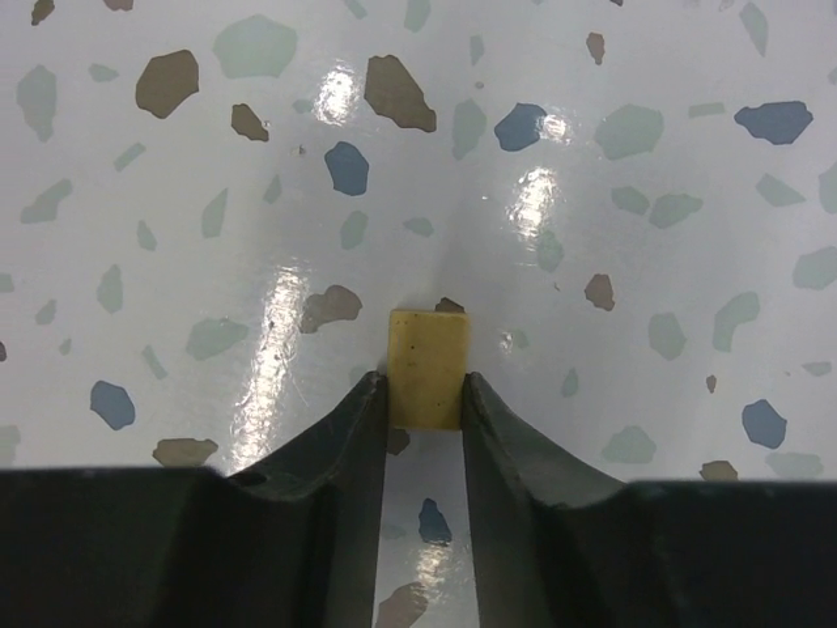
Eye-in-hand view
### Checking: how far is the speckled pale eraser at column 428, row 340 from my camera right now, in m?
0.142 metres

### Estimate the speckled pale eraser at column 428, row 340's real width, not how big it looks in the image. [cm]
2.1 centimetres

